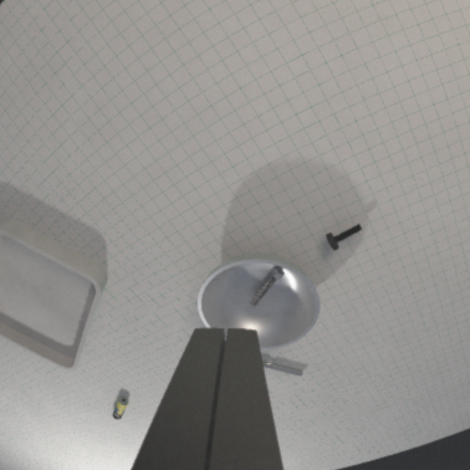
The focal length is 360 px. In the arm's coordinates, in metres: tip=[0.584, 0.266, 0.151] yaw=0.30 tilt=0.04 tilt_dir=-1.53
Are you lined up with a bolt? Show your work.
Bolt: at (341, 236)
Where the gripper would land: (258, 134)
Gap right in the picture ~ 0.064 m
Gap up in the picture ~ -0.075 m
Picture right, in the arm's axes = (cos(yaw), sin(yaw)) = (cos(0.30), sin(0.30)) = (0.955, 0.296)
Picture up, in the arm's axes = (-sin(yaw), cos(yaw)) = (-0.296, 0.955)
Move = gap right * picture right + gap up * picture up = 0.064 * (0.955, 0.296) + (-0.075) * (-0.296, 0.955) = (0.083, -0.053) m
New position = tip + move = (0.584, 0.266) + (0.083, -0.053) = (0.667, 0.213) m
Distance to move = sqrt(0.083**2 + (-0.053)**2) = 0.098 m
Lined up (within 0.02 m)? 0.098 >= 0.02, so no
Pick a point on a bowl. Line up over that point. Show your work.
Bowl: at (274, 308)
Where the gripper would land: (258, 134)
Gap right in the picture ~ 0.014 m
Gap up in the picture ~ -0.155 m
Picture right, in the arm's axes = (cos(yaw), sin(yaw)) = (cos(0.30), sin(0.30)) = (0.955, 0.296)
Picture up, in the arm's axes = (-sin(yaw), cos(yaw)) = (-0.296, 0.955)
Move = gap right * picture right + gap up * picture up = 0.014 * (0.955, 0.296) + (-0.155) * (-0.296, 0.955) = (0.059, -0.144) m
New position = tip + move = (0.584, 0.266) + (0.059, -0.144) = (0.643, 0.122) m
Distance to move = sqrt(0.059**2 + (-0.144)**2) = 0.156 m
Lined up already (within 0.02 m)? 0.156 >= 0.02, so no
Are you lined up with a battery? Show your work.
Battery: at (119, 407)
Where the gripper would land: (258, 134)
Gap right in the picture ~ -0.185 m
Gap up in the picture ~ -0.331 m
Picture right, in the arm's axes = (cos(yaw), sin(yaw)) = (cos(0.30), sin(0.30)) = (0.955, 0.296)
Picture up, in the arm's axes = (-sin(yaw), cos(yaw)) = (-0.296, 0.955)
Move = gap right * picture right + gap up * picture up = -0.185 * (0.955, 0.296) + (-0.331) * (-0.296, 0.955) = (-0.079, -0.371) m
New position = tip + move = (0.584, 0.266) + (-0.079, -0.371) = (0.505, -0.105) m
Distance to move = sqrt((-0.079)**2 + (-0.371)**2) = 0.379 m
Lined up (within 0.02 m)? 0.379 >= 0.02, so no
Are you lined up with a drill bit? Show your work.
Drill bit: at (282, 368)
Where the gripper would land: (258, 134)
Gap right in the picture ~ 0.025 m
Gap up in the picture ~ -0.240 m
Picture right, in the arm's axes = (cos(yaw), sin(yaw)) = (cos(0.30), sin(0.30)) = (0.955, 0.296)
Picture up, in the arm's axes = (-sin(yaw), cos(yaw)) = (-0.296, 0.955)
Move = gap right * picture right + gap up * picture up = 0.025 * (0.955, 0.296) + (-0.240) * (-0.296, 0.955) = (0.095, -0.222) m
New position = tip + move = (0.584, 0.266) + (0.095, -0.222) = (0.679, 0.044) m
Distance to move = sqrt(0.095**2 + (-0.222)**2) = 0.241 m
Lined up (within 0.02 m)? 0.241 >= 0.02, so no
